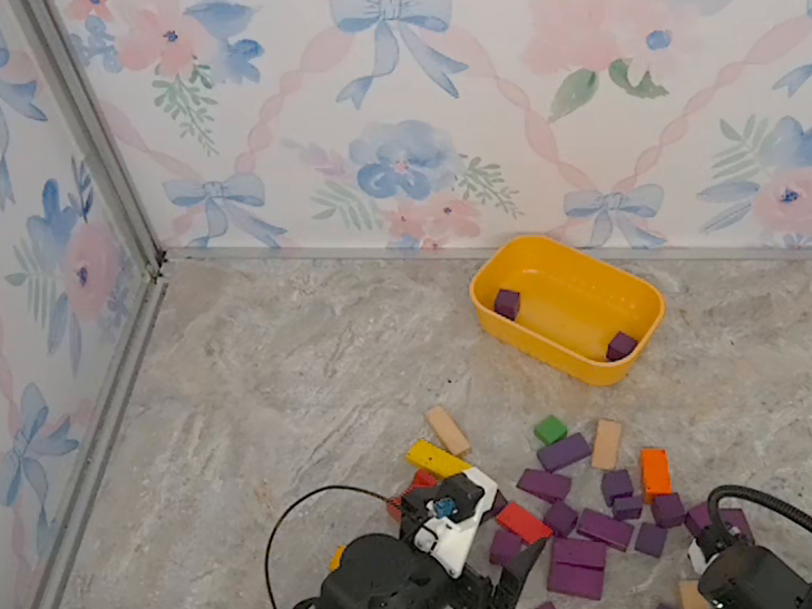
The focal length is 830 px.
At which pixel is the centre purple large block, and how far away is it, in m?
(574, 568), 0.927 m
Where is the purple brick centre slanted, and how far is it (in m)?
(596, 527), 0.956 m
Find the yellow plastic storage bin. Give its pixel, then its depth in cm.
(574, 301), 116.6 cm
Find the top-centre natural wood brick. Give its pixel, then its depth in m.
(606, 444), 1.024 m
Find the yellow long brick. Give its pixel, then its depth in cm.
(438, 460), 100.2 cm
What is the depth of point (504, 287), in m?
1.161
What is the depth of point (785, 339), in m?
1.140
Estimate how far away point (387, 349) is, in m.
1.125
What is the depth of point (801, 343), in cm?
113.3
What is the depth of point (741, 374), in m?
1.101
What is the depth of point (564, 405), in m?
1.068
